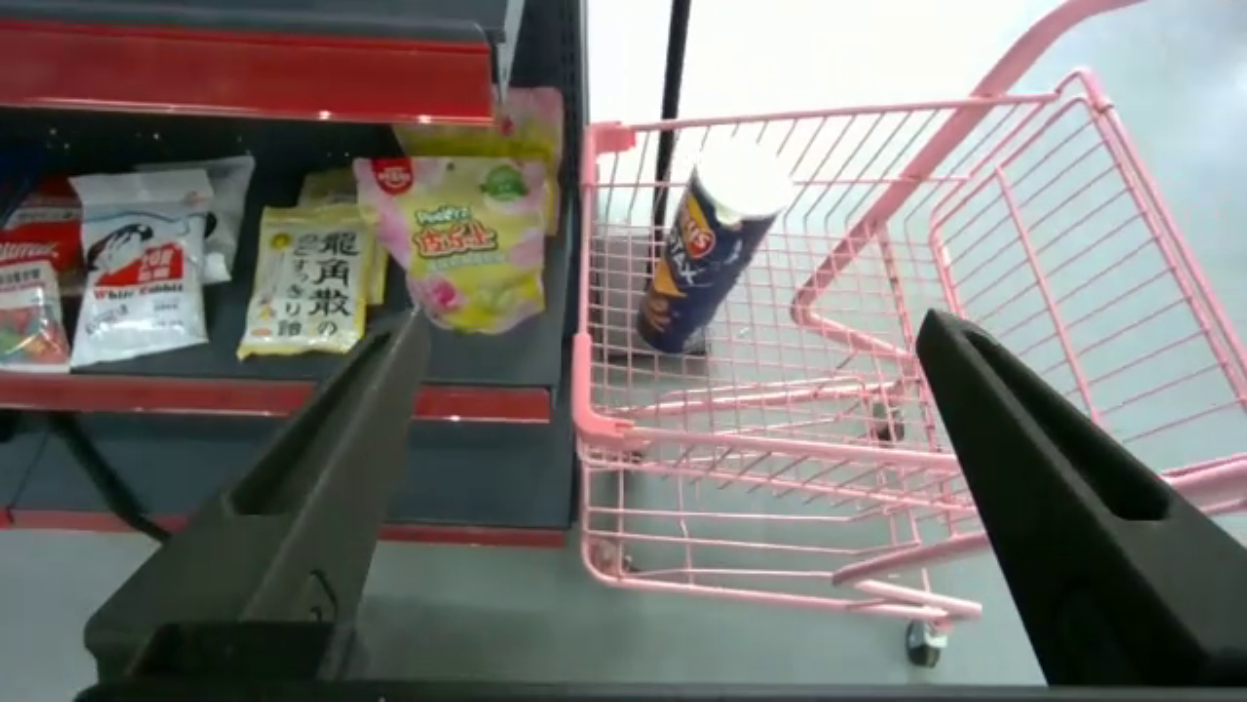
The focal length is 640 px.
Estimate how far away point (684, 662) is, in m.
1.020
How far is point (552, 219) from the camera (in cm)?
66.4
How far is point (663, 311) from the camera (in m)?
0.544
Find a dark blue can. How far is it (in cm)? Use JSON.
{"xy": [737, 194], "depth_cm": 42.7}
